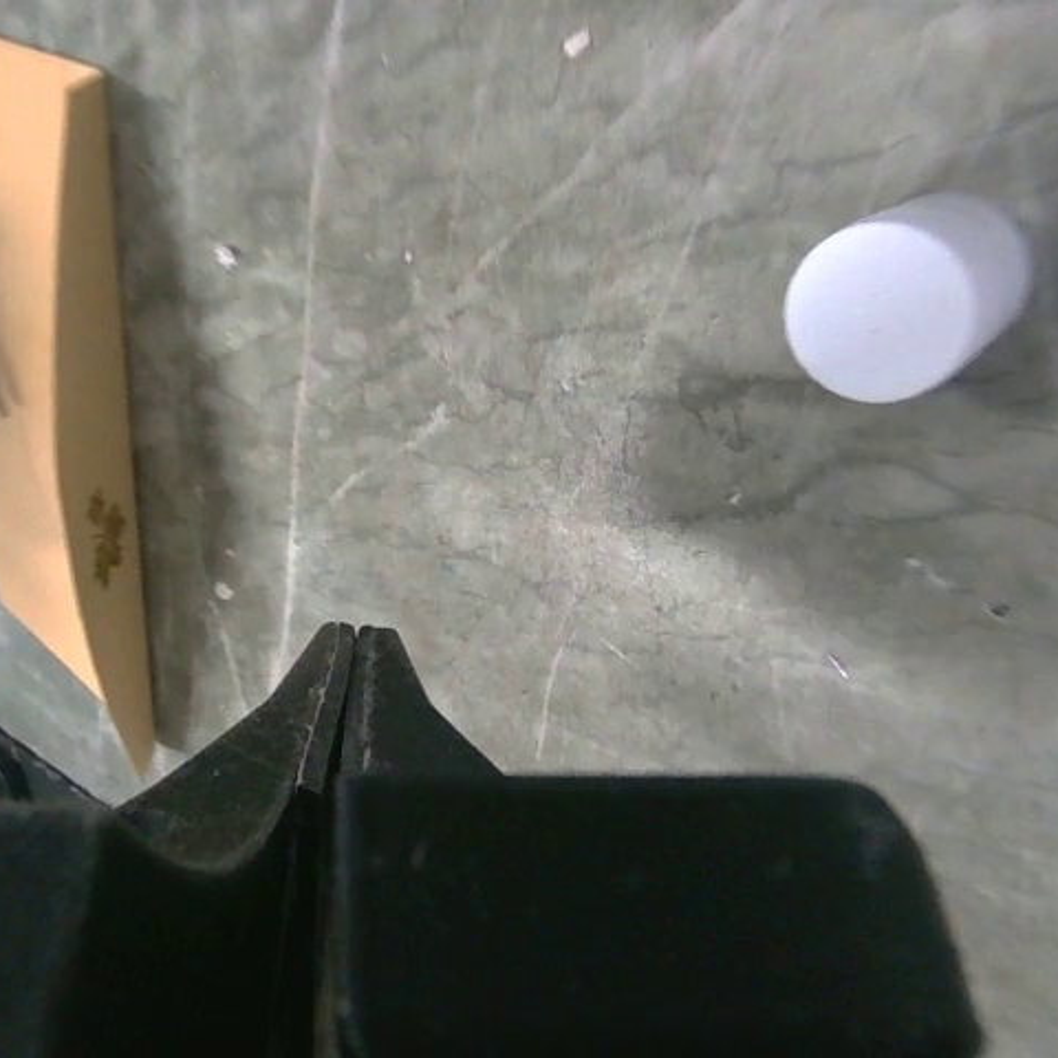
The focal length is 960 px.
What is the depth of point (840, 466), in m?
0.13
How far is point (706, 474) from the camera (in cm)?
14.7
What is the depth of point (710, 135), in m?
0.13
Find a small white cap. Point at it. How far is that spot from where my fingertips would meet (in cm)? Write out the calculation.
Where the fingertips would meet: at (361, 645), depth ≈ 14.9 cm
Small white cap: at (909, 287), depth ≈ 9.8 cm
Forward = object depth − fingertip depth = 9.8 − 14.9 = -5.1 cm
Right of the fingertips ≈ 5.8 cm
Down from the fingertips ≈ -4.3 cm
Distance = √(forward² + right² + down²) = √((-5.1)² + 5.8² + (-4.3)²) = 8.8 cm
